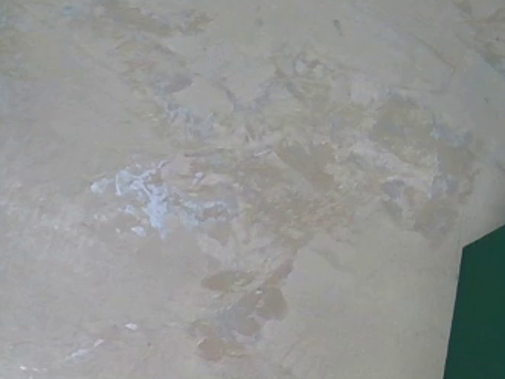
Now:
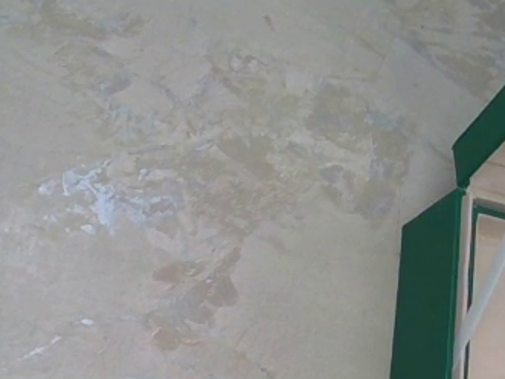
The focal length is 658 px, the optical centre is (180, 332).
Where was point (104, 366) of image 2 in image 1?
[146, 372]
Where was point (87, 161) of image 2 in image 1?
[142, 160]
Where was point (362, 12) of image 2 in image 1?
[435, 21]
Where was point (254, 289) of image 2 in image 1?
[304, 303]
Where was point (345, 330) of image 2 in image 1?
[396, 352]
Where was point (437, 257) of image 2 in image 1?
[499, 284]
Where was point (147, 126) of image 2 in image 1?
[205, 128]
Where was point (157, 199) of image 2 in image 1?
[211, 204]
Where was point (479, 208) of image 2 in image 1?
out of view
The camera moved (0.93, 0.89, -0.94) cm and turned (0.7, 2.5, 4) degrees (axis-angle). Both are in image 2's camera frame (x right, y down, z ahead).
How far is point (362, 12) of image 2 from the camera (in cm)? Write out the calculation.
In image 1: (435, 21)
Lens distortion: small
Corrected for the turn = (435, 21) rotated by (-0.7, -2.5, -4) degrees = (380, 20)
Shift in x = 380 - 362 = 18 px
Pixels from centre = 380 - 180 = 200 px
Depth = (focal length * move right - pixels from centre * move ahead) / shift = (658 * 0.93 - 200 * (-0.94)) / 18 = (611.94 - (-188)) / 18 = 799.94 / 18 = 44.4 cm
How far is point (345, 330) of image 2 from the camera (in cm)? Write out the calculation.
In image 1: (396, 352)
Lens distortion: small
Corrected for the turn = (396, 352) rotated by (-0.7, -2.5, -4) degrees = (366, 346)
Shift in x = 366 - 345 = 21 px
Pixels from centre = 366 - 180 = 186 px
Depth = (focal length * move right - pixels from centre * move ahead) / shift = (658 * 0.93 - 186 * (-0.94)) / 21 = (611.94 - (-174.84)) / 21 = 786.78 / 21 = 37.5 cm
